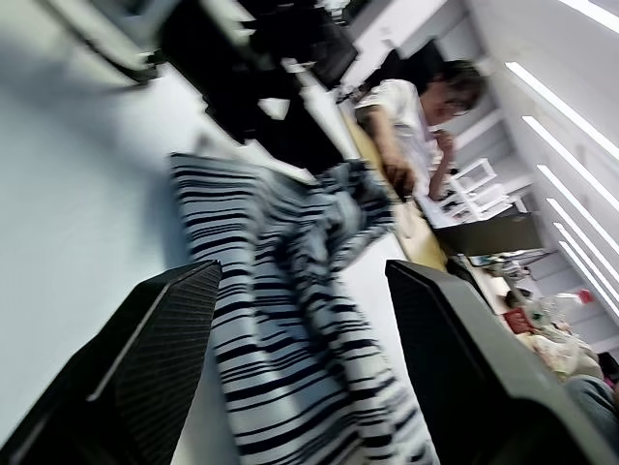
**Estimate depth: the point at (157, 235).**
The depth is 163 millimetres.

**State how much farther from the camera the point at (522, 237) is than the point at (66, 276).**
Looks like 685 millimetres.

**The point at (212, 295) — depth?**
94 millimetres.

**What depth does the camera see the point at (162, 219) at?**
172 millimetres from the camera.

